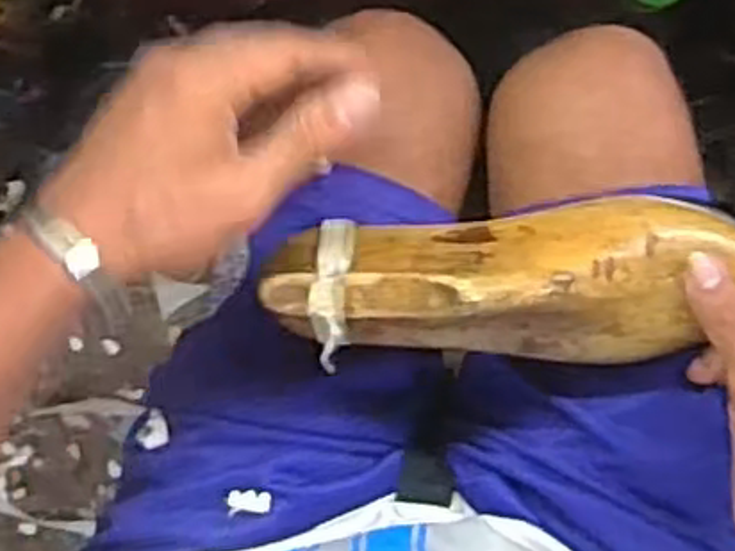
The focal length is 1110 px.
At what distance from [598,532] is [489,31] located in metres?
0.64

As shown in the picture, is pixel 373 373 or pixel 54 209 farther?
pixel 373 373

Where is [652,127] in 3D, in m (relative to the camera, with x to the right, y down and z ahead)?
(0.147, -0.076, 0.558)

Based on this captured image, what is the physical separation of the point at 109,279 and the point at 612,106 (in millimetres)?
274

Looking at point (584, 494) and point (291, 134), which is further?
point (584, 494)

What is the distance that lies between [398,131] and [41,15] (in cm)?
63.2

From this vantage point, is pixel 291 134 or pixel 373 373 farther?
pixel 373 373

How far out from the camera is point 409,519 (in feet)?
1.92

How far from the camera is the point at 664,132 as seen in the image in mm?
563

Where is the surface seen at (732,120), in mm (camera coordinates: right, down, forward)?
(331, -141, 977)

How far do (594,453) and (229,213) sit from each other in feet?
0.82

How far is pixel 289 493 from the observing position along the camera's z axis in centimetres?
56.1

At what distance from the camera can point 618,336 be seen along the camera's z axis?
0.52 meters

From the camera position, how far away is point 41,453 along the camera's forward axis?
1136 millimetres

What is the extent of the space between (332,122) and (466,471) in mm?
241

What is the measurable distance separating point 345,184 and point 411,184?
0.115 feet

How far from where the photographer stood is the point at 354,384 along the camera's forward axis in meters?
0.57

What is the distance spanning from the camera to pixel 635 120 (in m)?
0.56

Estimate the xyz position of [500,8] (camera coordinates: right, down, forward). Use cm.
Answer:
(13.2, -26.4, 107.9)

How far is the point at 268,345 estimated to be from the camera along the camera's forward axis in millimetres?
578

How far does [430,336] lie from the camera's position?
0.54 m
